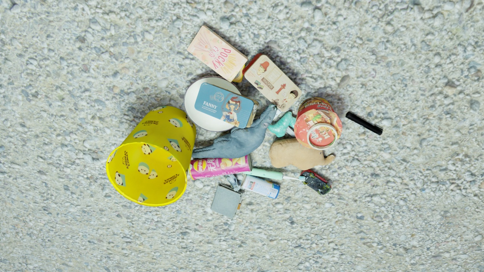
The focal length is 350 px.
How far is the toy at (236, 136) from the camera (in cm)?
110.0
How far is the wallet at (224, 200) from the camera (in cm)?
130.7
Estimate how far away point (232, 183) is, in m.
1.231
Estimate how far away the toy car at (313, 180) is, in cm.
121.0
